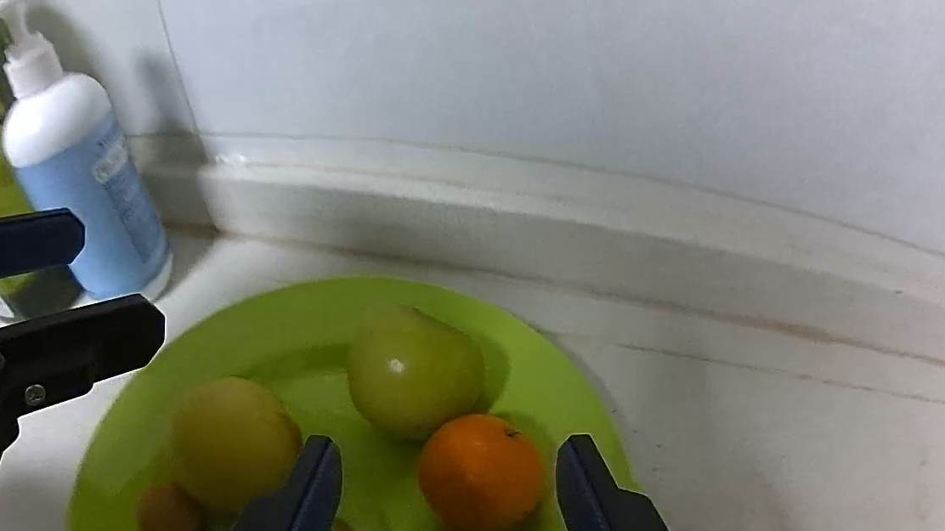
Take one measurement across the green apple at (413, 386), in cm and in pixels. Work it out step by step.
Actual span ≈ 4.4 cm
Edges: (390, 435), (444, 323)
Apparent span = √((444 - 390)² + (435 - 323)²) = 124 px
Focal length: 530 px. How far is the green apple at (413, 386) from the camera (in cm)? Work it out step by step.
Distance from the camera = focal length · actual span / apparent span = 530 · 4.4 / 124 = 18.8 cm
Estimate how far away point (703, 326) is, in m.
0.240
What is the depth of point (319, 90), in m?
0.230
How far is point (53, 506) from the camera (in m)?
0.182
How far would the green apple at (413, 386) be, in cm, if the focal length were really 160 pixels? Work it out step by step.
Distance from the camera = focal length · actual span / apparent span = 160 · 4.4 / 124 = 5.7 cm
